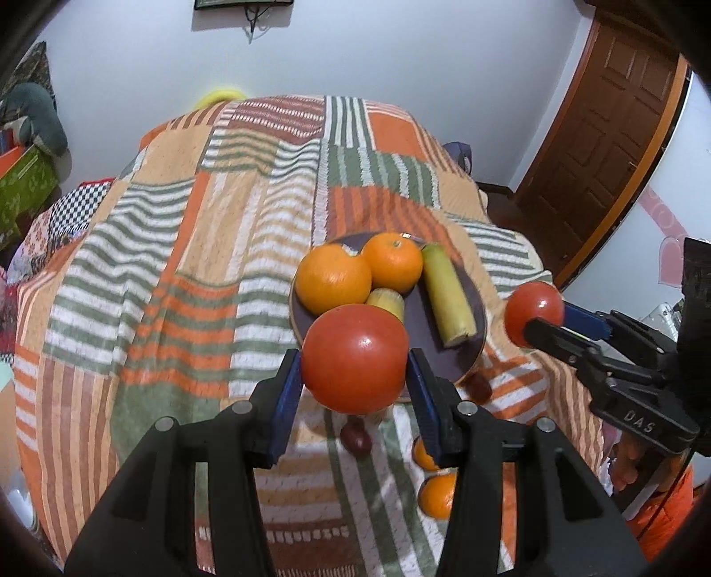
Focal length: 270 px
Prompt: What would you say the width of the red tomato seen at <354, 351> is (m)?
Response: It's about 0.043 meters across.

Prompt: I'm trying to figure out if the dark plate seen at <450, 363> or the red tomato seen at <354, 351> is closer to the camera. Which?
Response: It looks like the red tomato is nearer.

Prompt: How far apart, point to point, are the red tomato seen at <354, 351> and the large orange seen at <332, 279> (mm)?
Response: Roughly 122 millimeters.

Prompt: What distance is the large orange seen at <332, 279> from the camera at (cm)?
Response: I'd say 21.6 centimeters.

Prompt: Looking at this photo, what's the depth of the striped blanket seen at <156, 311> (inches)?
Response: The depth is 8.0 inches.

